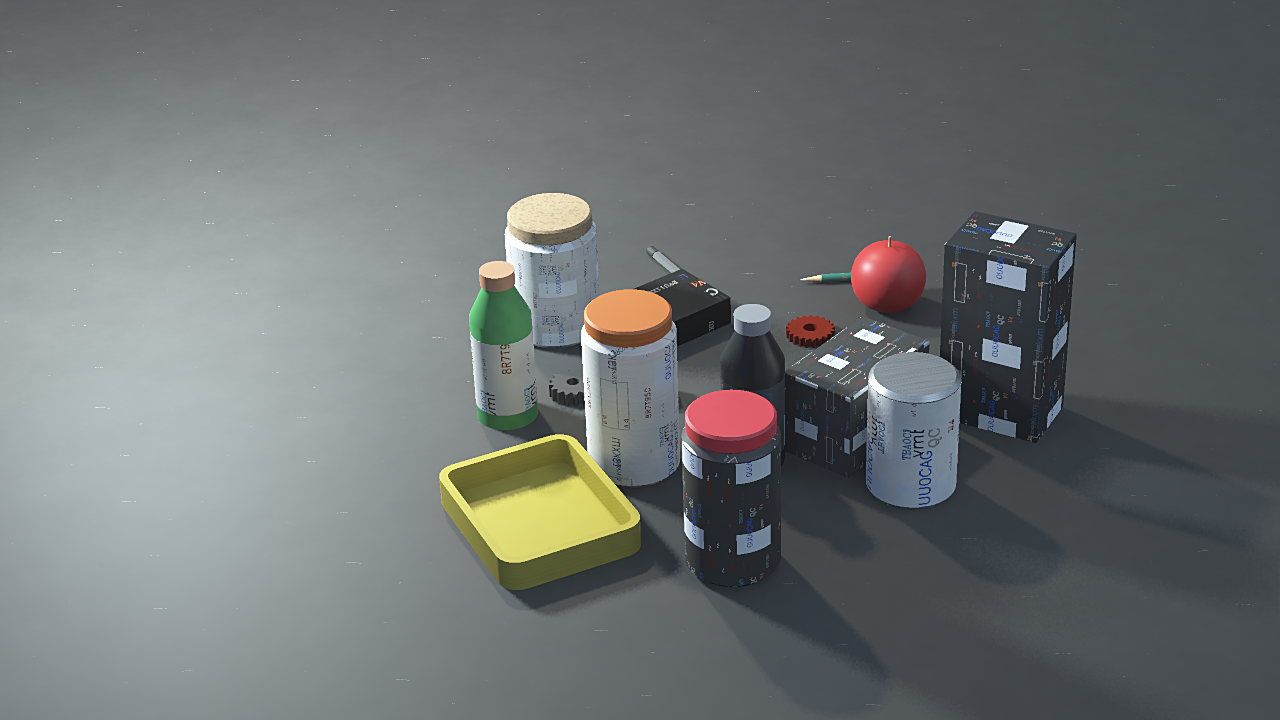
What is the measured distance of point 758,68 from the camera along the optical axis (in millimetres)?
2560

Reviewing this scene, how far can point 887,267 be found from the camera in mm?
2044

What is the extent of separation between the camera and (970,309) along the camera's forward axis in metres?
1.86

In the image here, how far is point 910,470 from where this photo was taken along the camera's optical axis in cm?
179.1

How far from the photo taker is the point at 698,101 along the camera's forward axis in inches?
98.04

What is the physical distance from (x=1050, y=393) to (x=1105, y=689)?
1.134 ft

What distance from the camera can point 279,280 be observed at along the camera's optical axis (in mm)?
2175

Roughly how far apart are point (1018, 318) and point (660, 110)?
0.74 metres

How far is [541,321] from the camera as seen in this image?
202.9 centimetres

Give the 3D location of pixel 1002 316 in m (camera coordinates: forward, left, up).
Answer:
(1.846, -0.300, 0.036)

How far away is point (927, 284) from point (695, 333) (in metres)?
0.24

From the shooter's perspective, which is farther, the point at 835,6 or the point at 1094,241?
the point at 835,6

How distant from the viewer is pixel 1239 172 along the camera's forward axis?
7.549 ft

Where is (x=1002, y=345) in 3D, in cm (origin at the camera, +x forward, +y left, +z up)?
(186.0, -30.2, 1.2)

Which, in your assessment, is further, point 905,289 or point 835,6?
point 835,6

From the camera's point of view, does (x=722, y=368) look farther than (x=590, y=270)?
No

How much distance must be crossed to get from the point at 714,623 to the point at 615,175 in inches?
29.90
